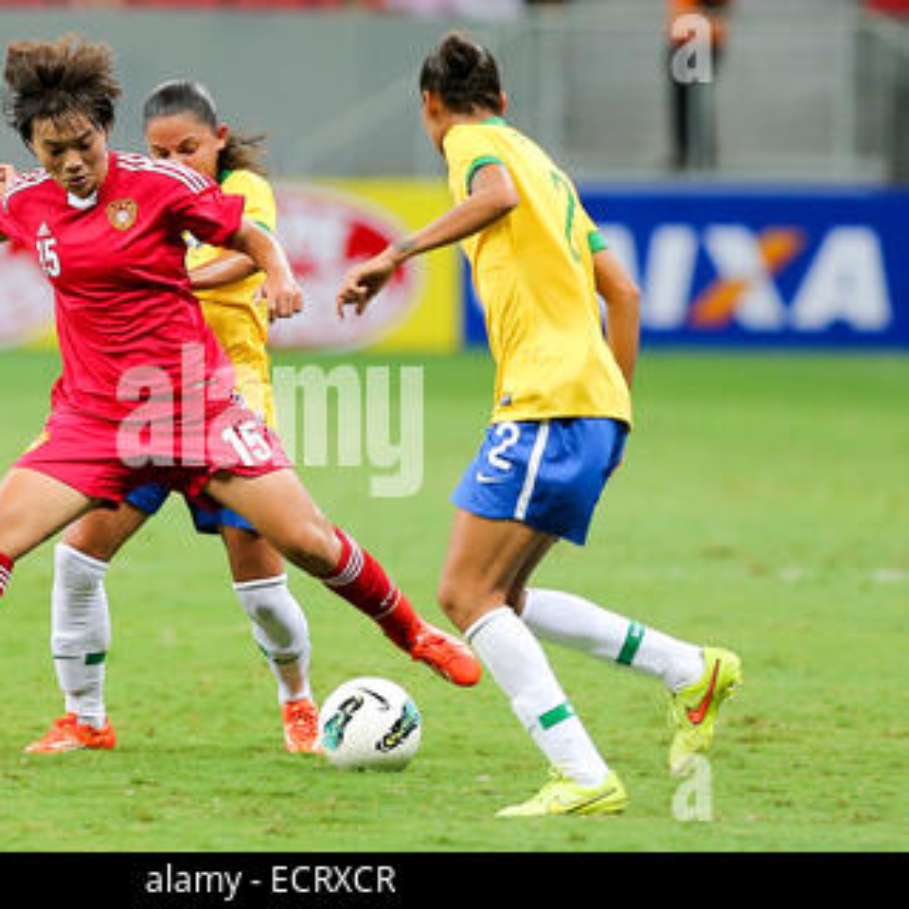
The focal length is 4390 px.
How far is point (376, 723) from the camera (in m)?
12.031
